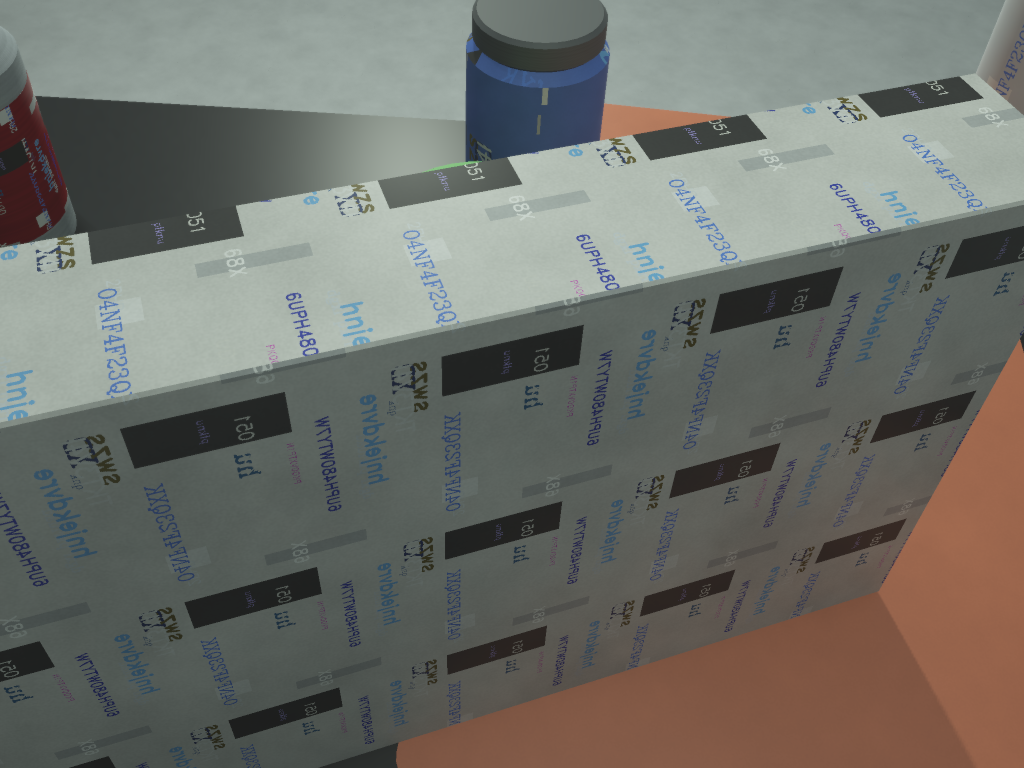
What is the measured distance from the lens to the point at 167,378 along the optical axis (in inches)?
8.27

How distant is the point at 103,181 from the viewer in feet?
1.842

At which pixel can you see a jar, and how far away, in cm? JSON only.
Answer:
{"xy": [534, 76], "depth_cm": 48.6}

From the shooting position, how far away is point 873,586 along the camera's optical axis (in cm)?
40.3

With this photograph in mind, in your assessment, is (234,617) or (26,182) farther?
(26,182)

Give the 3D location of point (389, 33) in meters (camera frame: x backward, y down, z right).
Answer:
(-1.824, -0.603, -0.211)

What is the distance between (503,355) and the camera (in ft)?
0.770

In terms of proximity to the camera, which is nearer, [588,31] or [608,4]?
[588,31]

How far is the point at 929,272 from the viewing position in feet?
0.875

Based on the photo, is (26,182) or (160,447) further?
(26,182)

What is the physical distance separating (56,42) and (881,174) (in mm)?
1802

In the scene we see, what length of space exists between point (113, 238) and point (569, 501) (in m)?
0.133

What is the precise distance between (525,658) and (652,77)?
1.552m

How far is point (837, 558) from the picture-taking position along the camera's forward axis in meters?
0.374

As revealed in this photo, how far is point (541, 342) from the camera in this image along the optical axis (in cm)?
23.6

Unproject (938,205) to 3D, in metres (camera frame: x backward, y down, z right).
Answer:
(-0.257, -0.043, 0.103)

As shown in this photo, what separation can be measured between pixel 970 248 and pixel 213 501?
19.3 centimetres

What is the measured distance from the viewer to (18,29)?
1.788 meters
